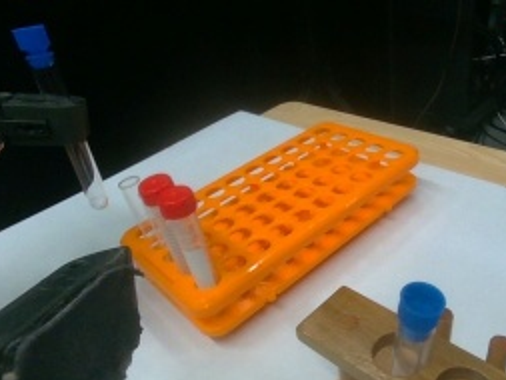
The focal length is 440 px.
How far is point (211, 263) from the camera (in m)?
0.277
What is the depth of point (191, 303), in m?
0.280
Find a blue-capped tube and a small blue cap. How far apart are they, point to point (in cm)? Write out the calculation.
Blue-capped tube: at (31, 35), depth ≈ 23.6 cm
Small blue cap: at (423, 299), depth ≈ 15.7 cm
Difference in the image plane ≈ 23.4 cm
Depth difference = 23.6 - 15.7 = 7.9 cm
Straight-line distance = √(difference in the image plane² + depth difference²) = √(23.4² + 7.9²) = 24.7 cm
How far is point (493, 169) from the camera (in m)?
0.466
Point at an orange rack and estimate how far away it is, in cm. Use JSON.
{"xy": [291, 205], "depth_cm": 34.8}
